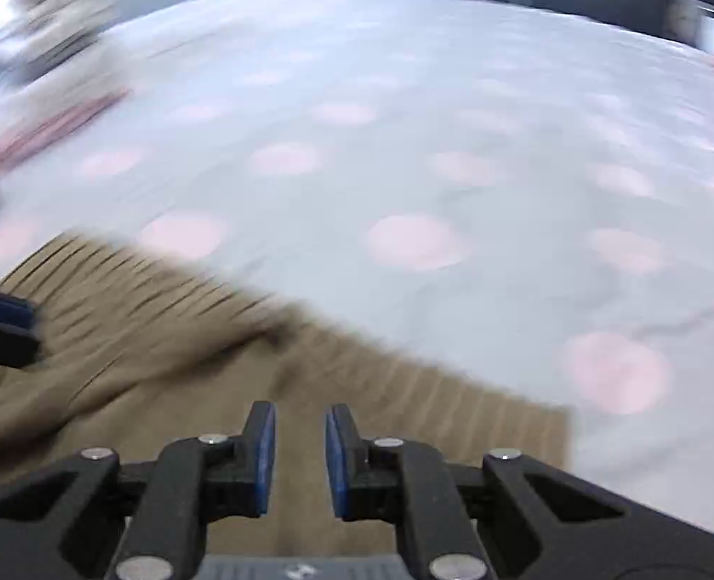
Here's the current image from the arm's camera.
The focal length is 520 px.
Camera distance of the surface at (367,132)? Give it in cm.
54.0 centimetres.
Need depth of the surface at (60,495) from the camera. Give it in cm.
6.7 centimetres.
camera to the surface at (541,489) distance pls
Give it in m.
0.082 metres.
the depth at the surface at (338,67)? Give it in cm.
73.3 centimetres.
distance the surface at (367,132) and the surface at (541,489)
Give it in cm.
49.8 centimetres.
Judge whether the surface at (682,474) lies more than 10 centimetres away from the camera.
Yes.
